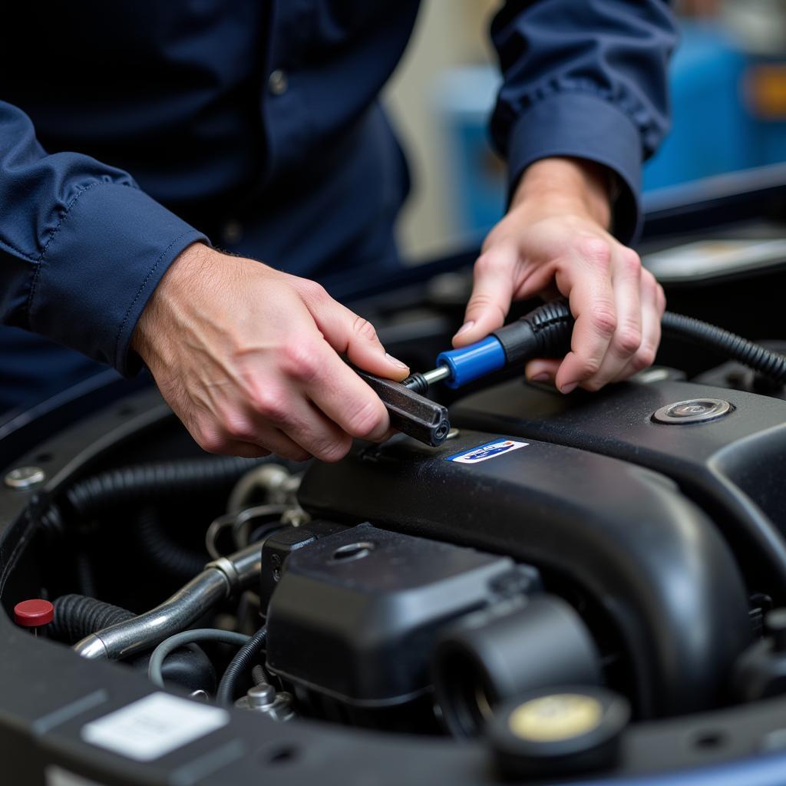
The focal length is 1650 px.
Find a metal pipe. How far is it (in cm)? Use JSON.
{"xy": [176, 608], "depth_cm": 95.6}
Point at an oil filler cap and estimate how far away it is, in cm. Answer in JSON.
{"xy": [558, 731], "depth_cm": 70.4}
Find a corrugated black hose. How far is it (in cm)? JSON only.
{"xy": [146, 487], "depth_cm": 116.4}
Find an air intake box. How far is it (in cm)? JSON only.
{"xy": [375, 612], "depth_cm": 80.8}
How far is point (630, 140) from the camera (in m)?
1.295
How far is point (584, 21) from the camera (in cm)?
138.3
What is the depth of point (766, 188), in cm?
152.8
